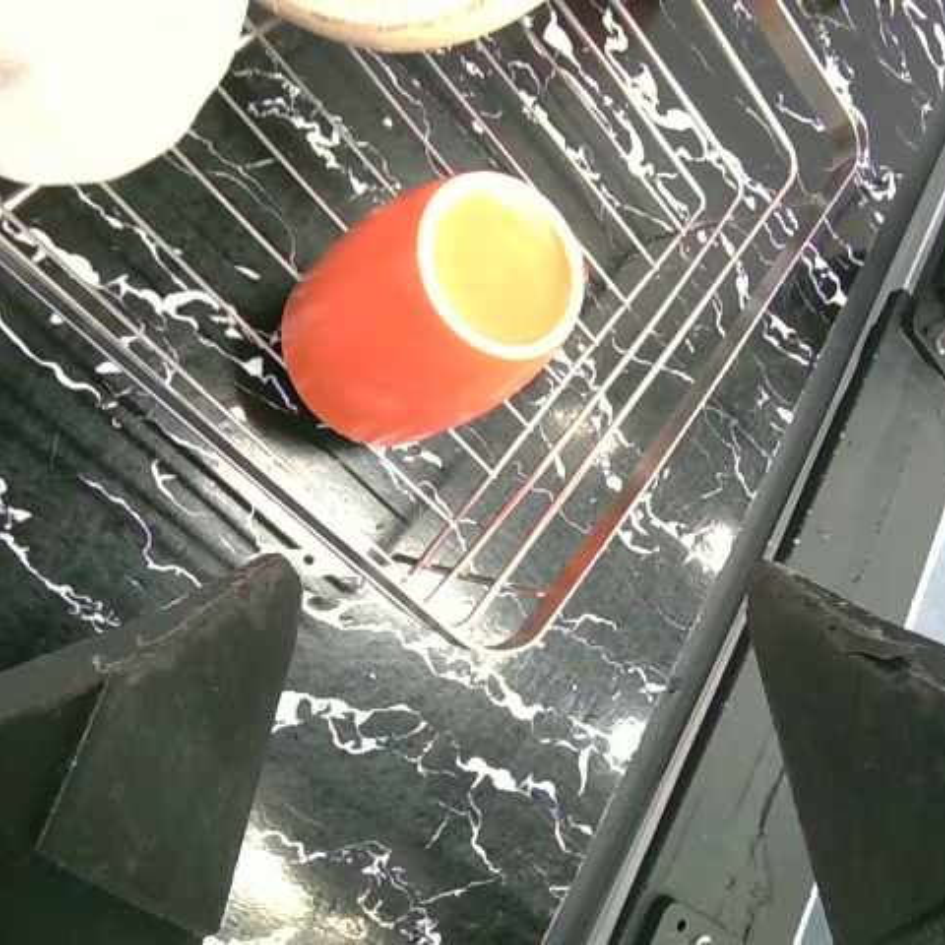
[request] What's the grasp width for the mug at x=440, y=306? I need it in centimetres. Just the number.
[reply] 7.2
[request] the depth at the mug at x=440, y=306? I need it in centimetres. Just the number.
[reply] 21.8
